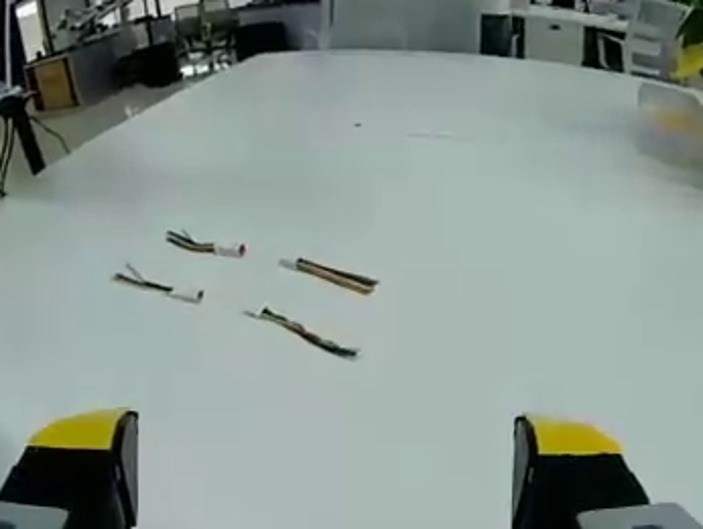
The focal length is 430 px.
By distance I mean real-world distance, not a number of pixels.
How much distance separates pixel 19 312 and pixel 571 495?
420 millimetres

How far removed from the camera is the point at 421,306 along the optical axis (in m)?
0.301

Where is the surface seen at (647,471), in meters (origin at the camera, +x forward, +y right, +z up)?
(0.178, 0.168, -0.119)

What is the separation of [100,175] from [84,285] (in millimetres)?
268

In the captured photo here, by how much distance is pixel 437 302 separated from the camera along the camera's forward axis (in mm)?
303

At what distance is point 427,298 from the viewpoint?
12.07 inches

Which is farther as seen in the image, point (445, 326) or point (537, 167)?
point (537, 167)

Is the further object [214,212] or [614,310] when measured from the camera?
[214,212]

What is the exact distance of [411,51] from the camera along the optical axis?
1.016 m

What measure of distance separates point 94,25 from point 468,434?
5.960m

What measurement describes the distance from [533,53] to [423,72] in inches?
83.18

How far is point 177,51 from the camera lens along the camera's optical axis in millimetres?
4530

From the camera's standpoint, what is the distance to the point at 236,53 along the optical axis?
171.16 inches

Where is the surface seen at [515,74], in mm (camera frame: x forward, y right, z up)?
(818, 363, 403)

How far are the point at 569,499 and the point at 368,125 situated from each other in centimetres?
57.6

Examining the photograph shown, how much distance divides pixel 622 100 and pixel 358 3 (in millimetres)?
802

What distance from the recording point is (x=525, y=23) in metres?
2.268

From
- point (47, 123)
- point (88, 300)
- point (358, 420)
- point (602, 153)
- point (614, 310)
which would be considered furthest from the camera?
point (47, 123)

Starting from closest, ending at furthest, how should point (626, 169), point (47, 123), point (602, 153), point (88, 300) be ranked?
point (88, 300) → point (626, 169) → point (602, 153) → point (47, 123)

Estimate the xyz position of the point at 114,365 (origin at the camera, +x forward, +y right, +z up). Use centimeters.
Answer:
(26.4, -16.5, -7.5)

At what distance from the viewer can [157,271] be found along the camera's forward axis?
0.348 m

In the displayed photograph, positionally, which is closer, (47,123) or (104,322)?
(104,322)

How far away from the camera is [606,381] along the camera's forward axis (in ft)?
0.760
